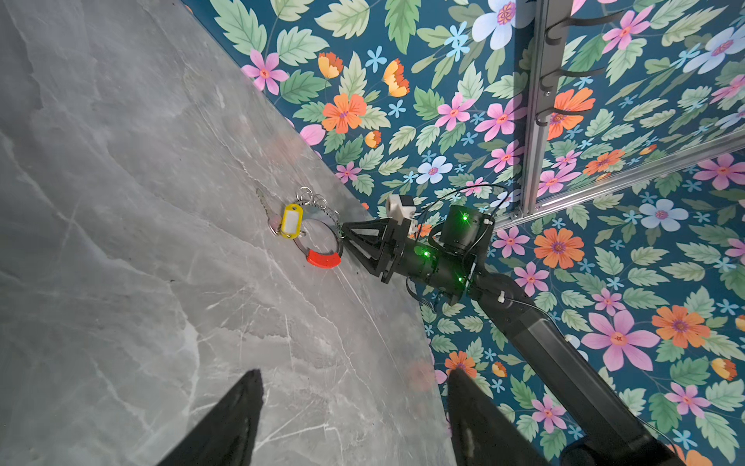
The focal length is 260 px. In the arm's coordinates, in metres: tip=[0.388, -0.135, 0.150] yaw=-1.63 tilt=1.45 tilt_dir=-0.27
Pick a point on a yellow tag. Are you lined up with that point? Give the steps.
Yellow tag: at (291, 220)
Spot straight below the gripper: (129, 443)
Offset right in the picture ~ 0.042 m
Offset up in the picture ~ 0.210 m
Picture right, in the arm's axes = (cos(yaw), sin(yaw)) = (cos(-1.63), sin(-1.63)) = (-0.059, -0.998)
Picture up, in the arm's axes = (-sin(yaw), cos(yaw)) = (0.998, -0.059)
Move = offset right * picture right + offset up * picture up = 0.042 * (-0.059, -0.998) + 0.210 * (0.998, -0.059) = (0.207, -0.054) m
Target = tip + move = (0.388, -0.135) + (0.207, -0.054) = (0.595, -0.189) m
Length of the move = sqrt(0.207**2 + (-0.054)**2) = 0.214 m
Lined up (within 0.02 m)? 0.214 >= 0.02, so no
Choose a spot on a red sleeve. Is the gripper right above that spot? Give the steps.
Red sleeve: at (323, 259)
Spot straight below the gripper: (129, 443)
Offset right in the picture ~ 0.119 m
Offset up in the picture ~ 0.219 m
Picture right, in the arm's axes = (cos(yaw), sin(yaw)) = (cos(-1.63), sin(-1.63)) = (-0.059, -0.998)
Picture up, in the arm's axes = (-sin(yaw), cos(yaw)) = (0.998, -0.059)
Move = offset right * picture right + offset up * picture up = 0.119 * (-0.059, -0.998) + 0.219 * (0.998, -0.059) = (0.212, -0.132) m
Target = tip + move = (0.388, -0.135) + (0.212, -0.132) = (0.600, -0.267) m
Length of the move = sqrt(0.212**2 + (-0.132)**2) = 0.250 m
Lined up (within 0.02 m)? 0.250 >= 0.02, so no
